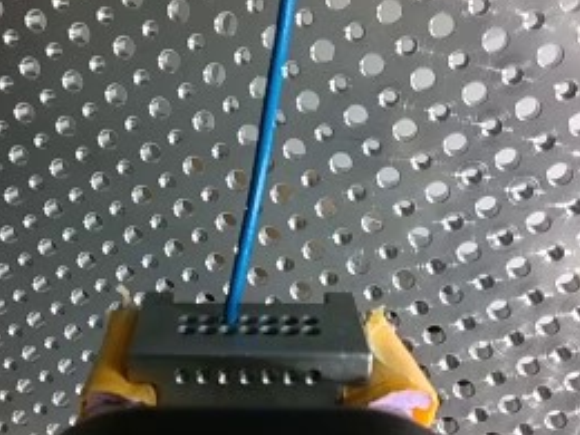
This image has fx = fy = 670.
Query: How far is point (14, 237) from where the picture was taken, in inches? Just the number.
Result: 12.4
Query: How far away does point (346, 242) sit from the point where this was shot, in inches? Just the number.
Result: 11.3
Query: Let me know the depth of point (27, 1). Give it in inches. Just the number.
Result: 11.0
Query: Report the depth value at point (469, 420). Give it in inches. Just the number.
Result: 12.0
Query: distance point (27, 1) and point (393, 45)
Give it in inches. Just the number.
Result: 6.0
